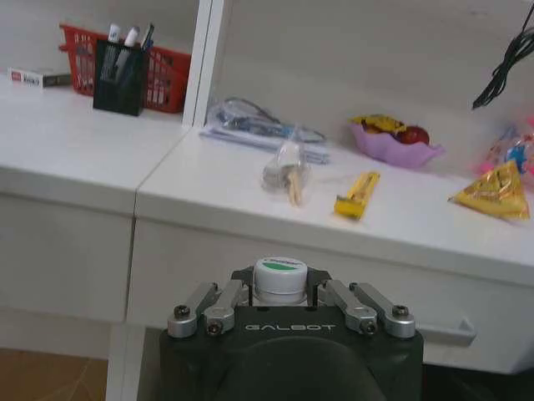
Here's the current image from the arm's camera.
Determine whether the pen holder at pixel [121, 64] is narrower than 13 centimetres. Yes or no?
yes
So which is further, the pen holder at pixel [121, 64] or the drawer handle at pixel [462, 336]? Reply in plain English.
The more distant is the pen holder.
